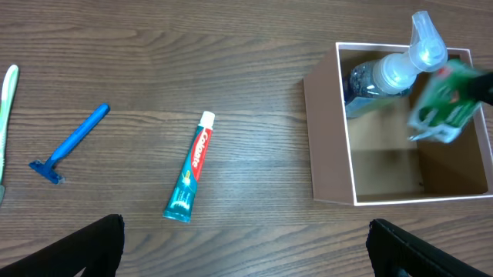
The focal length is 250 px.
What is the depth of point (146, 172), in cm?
32.8
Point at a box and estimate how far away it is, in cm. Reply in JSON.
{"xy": [375, 168], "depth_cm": 37.8}
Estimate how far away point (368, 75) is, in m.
0.280
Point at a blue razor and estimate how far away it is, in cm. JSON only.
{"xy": [43, 169], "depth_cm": 29.8}
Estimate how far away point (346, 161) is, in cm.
26.8
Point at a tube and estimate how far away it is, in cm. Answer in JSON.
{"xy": [180, 204], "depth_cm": 31.5}
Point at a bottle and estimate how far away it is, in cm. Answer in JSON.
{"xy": [379, 81], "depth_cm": 27.3}
